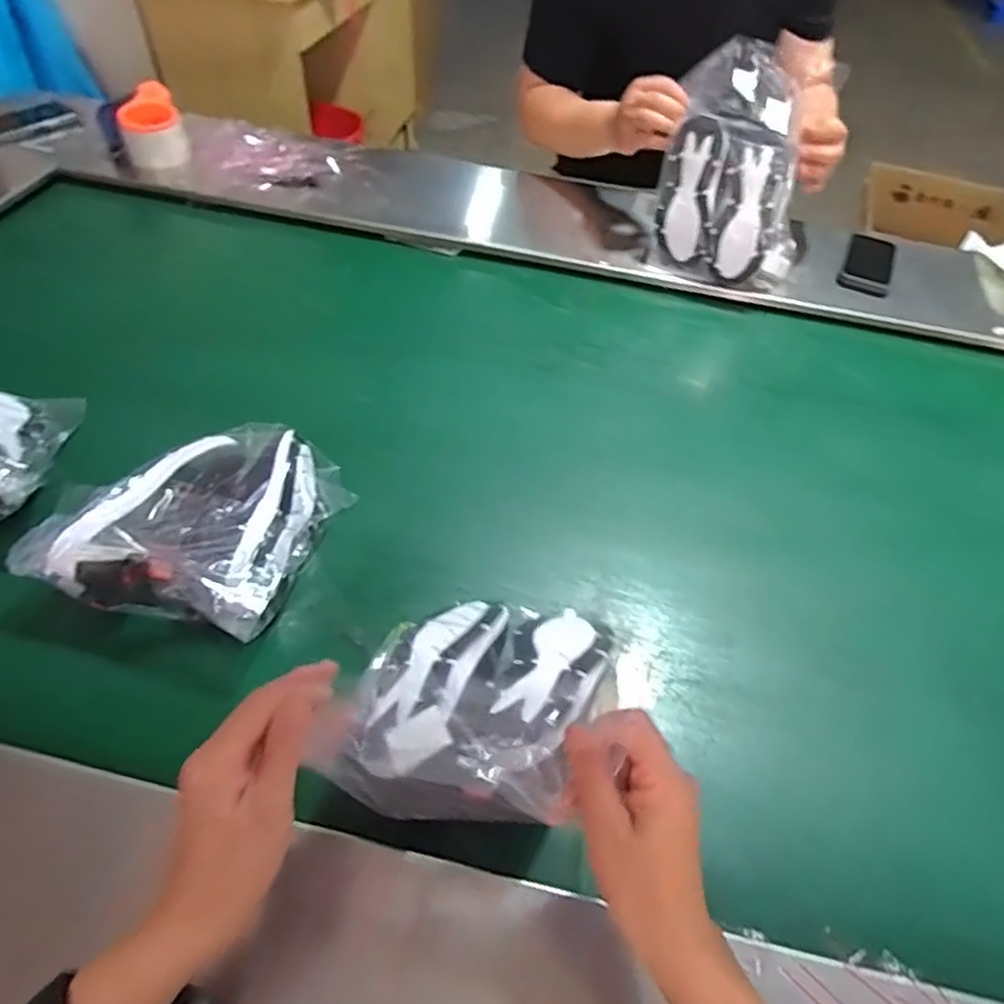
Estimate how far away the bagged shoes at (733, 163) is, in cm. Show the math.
Opposite edges: (738, 37), (738, 289)
Real size ≈ 34.1 cm
Size in the image = 289 − 37 = 252 px
Focal length ≈ 690 px
Depth = focal length × real size ÷ size in the image = 690 × 34.1 ÷ 252 = 93.4 cm
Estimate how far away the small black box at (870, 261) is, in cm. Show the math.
Opposite edges: (875, 236), (860, 292)
Real size ≈ 8.6 cm
Size in the image = √((875 − 860)² + (292 − 236)²) = 58 px
Depth = focal length × real size ÷ size in the image = 690 × 8.6 ÷ 58 = 102.3 cm
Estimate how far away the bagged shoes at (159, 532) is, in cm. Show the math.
Opposite edges: (10, 574), (306, 440)
Real size ≈ 29.1 cm
Size in the image = √((306 − 10)² + (574 − 440)²) = 325 px
Depth = focal length × real size ÷ size in the image = 690 × 29.1 ÷ 325 = 61.8 cm
